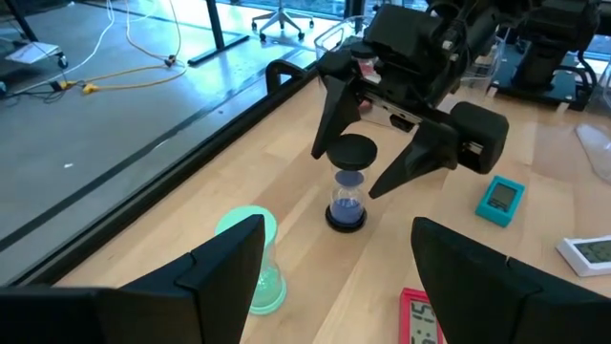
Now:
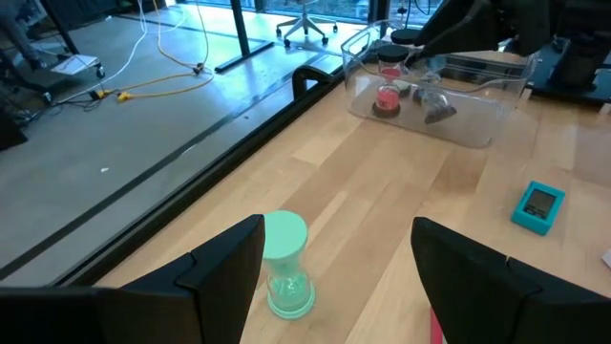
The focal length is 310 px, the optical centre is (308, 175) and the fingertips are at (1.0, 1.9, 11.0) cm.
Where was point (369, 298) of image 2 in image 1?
[340, 292]
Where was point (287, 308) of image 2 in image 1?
[258, 303]
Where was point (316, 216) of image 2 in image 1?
[288, 211]
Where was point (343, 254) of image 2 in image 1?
[314, 249]
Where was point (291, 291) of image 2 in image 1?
[262, 287]
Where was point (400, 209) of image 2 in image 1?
[371, 204]
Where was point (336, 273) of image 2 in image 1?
[307, 268]
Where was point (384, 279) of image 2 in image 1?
[354, 273]
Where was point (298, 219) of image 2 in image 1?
[269, 214]
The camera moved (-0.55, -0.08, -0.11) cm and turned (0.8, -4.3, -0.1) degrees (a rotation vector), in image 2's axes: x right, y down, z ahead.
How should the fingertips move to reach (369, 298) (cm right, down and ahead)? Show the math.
Same point in image 1: (340, 292)
Lens distortion: small
With the camera's turn undone = (340, 292) rotated by (-0.8, 4.3, 0.1) degrees = (364, 298)
Disparity in x = 364 − 369 = -5 px, too small to triangulate
Depth ≈ 28.4 cm
Right of the camera ≈ 5.7 cm
Down from the camera ≈ 11.4 cm
From the fingertips = (right, down, depth) − fingertips = (5.7, 11.4, 28.4) − (1.0, 1.9, 11.0) = (4.7, 9.5, 17.4) cm
If I closed now, would that point be between the fingertips? no
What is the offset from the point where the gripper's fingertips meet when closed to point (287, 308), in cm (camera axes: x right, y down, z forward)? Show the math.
Same point in image 1: (258, 303)
Lens distortion: small
With the camera's turn undone = (258, 303) rotated by (-0.8, 4.3, 0.1) degrees = (281, 307)
Disparity in x = 281 − 287 = -6 px, too small to triangulate
Depth ≈ 27.1 cm
Right of the camera = (x − centre x) × depth ÷ focal length = (287 − 308) × 27.1 ÷ 310 = -1.8 cm
Down from the camera = (y − centre y) × depth ÷ focal length = (308 − 175) × 27.1 ÷ 310 = 11.6 cm
From the fingertips = (right, down, depth) − fingertips = (-1.8, 11.6, 27.1) − (1.0, 1.9, 11.0) = (-2.8, 9.7, 16.1) cm
If I closed now, would that point be between the fingertips? no
